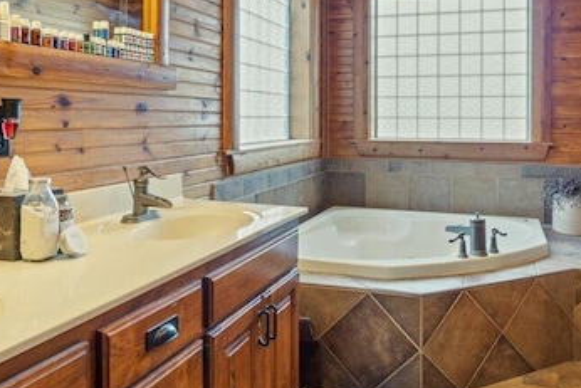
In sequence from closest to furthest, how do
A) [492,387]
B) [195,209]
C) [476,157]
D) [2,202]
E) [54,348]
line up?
[54,348]
[2,202]
[195,209]
[492,387]
[476,157]

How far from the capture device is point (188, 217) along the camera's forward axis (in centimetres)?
212

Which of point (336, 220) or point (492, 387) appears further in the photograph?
point (336, 220)

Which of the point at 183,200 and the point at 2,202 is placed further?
the point at 183,200

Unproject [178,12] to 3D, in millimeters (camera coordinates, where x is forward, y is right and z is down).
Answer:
(2301, -460, -754)

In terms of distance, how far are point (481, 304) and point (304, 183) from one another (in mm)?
1542

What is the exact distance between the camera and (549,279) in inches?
107

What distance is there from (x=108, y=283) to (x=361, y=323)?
149 centimetres

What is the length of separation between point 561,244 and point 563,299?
21.2 inches

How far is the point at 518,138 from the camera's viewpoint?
383 cm

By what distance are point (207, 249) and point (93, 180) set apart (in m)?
0.63

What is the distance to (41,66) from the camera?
5.25 feet

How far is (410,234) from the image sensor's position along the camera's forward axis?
12.4ft

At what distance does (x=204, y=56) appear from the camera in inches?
99.4

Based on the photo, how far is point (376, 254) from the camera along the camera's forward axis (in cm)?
376

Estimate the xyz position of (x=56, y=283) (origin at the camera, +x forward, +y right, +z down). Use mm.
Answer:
(1261, -496, 184)

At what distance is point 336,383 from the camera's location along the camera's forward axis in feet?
8.53

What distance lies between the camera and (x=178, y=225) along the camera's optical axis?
211 centimetres

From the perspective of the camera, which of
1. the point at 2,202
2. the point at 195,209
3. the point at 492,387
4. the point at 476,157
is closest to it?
the point at 2,202

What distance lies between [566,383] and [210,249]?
194cm

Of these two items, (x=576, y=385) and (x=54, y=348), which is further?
(x=576, y=385)

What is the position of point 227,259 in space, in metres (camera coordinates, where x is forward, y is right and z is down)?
(1.67, -0.18, 0.18)

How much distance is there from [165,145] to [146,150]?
4.6 inches
